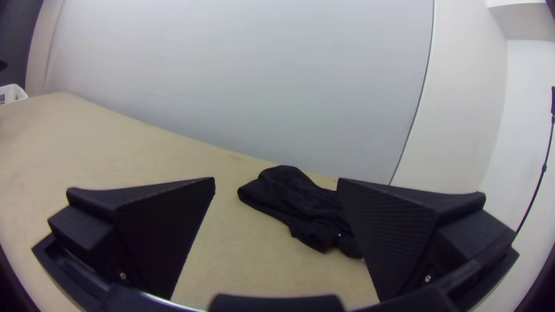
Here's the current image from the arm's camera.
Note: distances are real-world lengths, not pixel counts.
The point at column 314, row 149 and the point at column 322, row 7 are 0.465 m apart.
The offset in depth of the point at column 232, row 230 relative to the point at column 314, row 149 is -0.381 m.
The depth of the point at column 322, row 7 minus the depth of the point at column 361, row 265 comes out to 0.291 m.
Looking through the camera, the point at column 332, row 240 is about 0.256 m away.
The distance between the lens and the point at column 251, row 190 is 0.337 m.
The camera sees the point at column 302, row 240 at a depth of 0.271 m.
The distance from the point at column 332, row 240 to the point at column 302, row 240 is 0.046 m.
